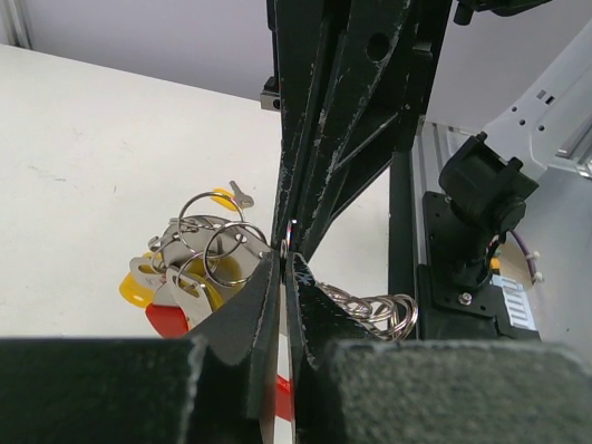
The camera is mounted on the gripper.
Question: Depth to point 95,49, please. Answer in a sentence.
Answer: The z-distance from the camera to point 95,49 is 78.2 centimetres.

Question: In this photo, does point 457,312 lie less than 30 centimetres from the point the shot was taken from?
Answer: No

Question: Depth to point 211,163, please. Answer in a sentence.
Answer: From the viewpoint of this photo, point 211,163 is 60.1 centimetres away.

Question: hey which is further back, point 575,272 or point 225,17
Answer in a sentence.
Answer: Depth comparison of point 575,272 and point 225,17: the farther is point 225,17.

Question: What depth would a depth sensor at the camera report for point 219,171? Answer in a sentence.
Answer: In camera coordinates, point 219,171 has a depth of 59.2 centimetres.

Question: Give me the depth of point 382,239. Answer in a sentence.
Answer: From where the picture was taken, point 382,239 is about 55.5 centimetres away.

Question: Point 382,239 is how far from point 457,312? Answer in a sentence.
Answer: A string stretched from point 457,312 to point 382,239 would measure 12.6 centimetres.

